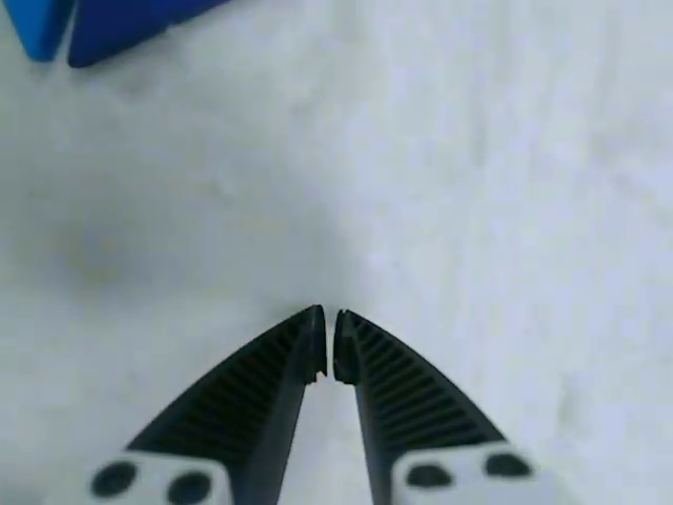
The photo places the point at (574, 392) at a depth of 13.7 centimeters.
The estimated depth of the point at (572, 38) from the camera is 10.2 centimeters.
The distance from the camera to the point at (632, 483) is 15.0 centimeters.
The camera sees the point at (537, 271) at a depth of 12.2 centimeters.
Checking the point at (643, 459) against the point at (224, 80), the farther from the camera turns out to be the point at (643, 459).
